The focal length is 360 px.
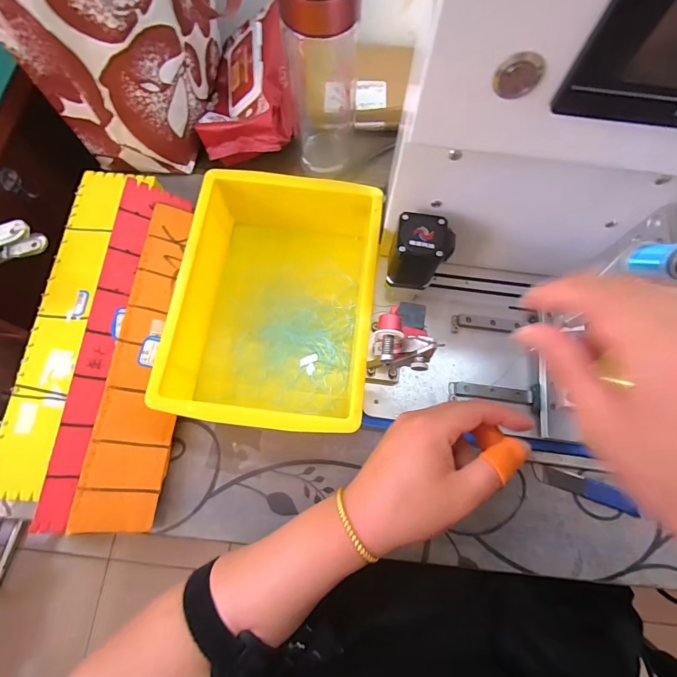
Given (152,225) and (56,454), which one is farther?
(152,225)

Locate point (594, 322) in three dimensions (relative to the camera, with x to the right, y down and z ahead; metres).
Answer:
(0.113, -0.006, 0.159)

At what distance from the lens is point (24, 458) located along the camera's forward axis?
334mm

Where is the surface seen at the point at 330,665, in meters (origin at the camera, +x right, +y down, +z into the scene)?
(-0.006, 0.225, 0.238)

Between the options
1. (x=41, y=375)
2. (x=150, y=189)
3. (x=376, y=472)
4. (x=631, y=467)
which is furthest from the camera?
(x=150, y=189)

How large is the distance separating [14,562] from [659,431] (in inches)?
57.59

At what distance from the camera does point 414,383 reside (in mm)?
355

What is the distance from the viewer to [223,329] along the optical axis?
0.388 m

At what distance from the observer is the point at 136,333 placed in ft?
1.160

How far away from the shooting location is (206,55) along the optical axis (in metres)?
0.424

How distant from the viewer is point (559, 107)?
0.184 m

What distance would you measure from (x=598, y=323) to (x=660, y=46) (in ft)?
0.788

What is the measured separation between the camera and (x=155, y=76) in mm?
367

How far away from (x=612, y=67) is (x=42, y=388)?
48.2cm

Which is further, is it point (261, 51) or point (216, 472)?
point (261, 51)

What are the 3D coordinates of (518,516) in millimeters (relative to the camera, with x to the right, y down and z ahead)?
(172, 171, 338)

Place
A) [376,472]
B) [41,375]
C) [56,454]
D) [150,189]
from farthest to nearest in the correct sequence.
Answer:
[150,189]
[41,375]
[56,454]
[376,472]

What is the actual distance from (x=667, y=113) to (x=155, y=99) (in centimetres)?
42.4

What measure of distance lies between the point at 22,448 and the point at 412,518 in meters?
0.363

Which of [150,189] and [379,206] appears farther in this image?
[150,189]

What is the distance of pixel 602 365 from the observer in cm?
15.7

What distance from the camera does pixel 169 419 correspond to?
1.146 feet

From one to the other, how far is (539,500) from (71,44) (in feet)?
1.953
